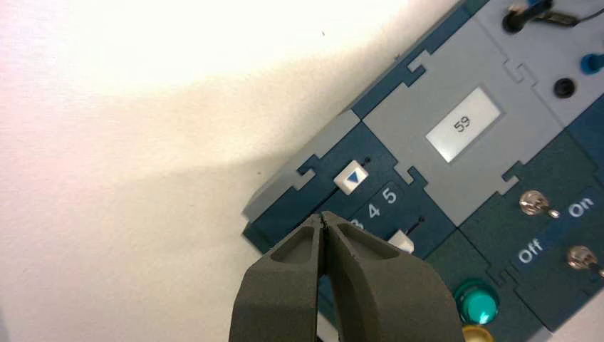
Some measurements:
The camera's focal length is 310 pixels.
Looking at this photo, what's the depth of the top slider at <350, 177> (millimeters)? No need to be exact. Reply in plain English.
The camera is separated from the top slider at <350, 177> by 197 millimeters.
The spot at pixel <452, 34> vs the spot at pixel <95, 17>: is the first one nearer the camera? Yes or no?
Yes
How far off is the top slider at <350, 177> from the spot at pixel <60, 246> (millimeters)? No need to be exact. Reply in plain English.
A straight line from the spot at pixel <60, 246> to the top slider at <350, 177> would be 280 millimeters long.
